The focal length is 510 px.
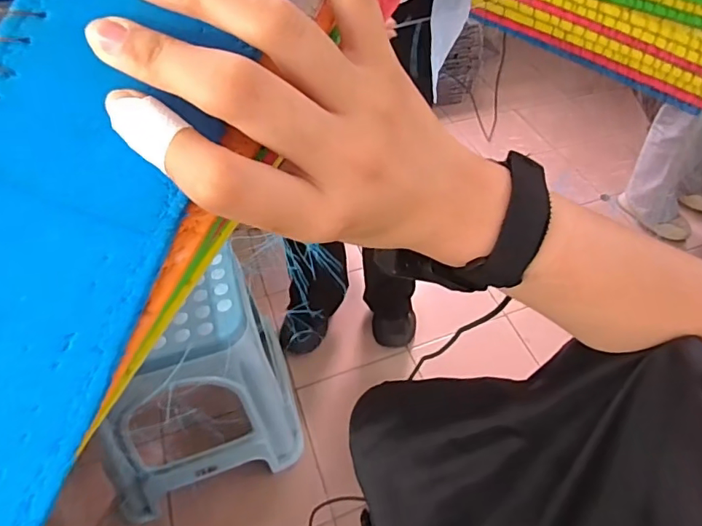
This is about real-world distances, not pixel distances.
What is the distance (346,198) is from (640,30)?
0.604 metres

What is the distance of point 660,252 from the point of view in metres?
0.266

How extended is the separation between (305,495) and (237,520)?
5.72 inches

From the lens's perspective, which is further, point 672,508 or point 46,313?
point 672,508

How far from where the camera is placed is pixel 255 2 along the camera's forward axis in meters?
0.150

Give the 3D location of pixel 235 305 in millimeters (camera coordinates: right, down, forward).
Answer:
(-197, 69, 934)

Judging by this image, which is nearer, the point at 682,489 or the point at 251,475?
the point at 682,489

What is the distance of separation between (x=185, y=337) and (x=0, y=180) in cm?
75.9

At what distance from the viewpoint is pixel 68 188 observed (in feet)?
0.543

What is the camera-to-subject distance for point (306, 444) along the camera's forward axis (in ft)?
4.108

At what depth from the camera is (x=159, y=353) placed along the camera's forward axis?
868 mm

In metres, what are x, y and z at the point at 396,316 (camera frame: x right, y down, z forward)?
(0.128, 0.137, 1.394)

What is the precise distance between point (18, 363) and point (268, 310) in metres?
1.345

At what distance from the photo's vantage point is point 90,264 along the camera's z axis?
6.54 inches

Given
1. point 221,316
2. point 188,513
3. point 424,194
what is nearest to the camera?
point 424,194

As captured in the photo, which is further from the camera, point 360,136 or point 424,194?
point 424,194

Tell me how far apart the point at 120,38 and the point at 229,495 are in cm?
118.3

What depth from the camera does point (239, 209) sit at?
0.512 feet

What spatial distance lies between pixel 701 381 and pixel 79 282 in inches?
10.14

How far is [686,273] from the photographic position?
0.263 meters

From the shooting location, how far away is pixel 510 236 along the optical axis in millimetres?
236

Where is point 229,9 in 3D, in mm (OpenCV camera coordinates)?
(-37, -78, 152)

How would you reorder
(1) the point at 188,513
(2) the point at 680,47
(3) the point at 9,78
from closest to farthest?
(3) the point at 9,78
(2) the point at 680,47
(1) the point at 188,513
